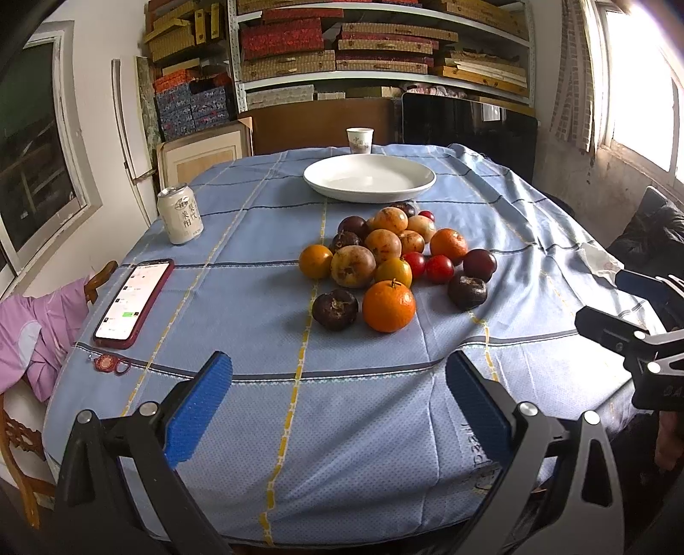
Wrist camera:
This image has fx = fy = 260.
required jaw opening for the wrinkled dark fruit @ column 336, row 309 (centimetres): 3.9
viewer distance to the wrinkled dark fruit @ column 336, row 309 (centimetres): 22.6
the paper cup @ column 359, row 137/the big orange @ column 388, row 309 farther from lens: paper cup
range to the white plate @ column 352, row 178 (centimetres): 52.1
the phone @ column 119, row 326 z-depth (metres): 0.229
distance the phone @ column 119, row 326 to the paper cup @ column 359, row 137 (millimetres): 661
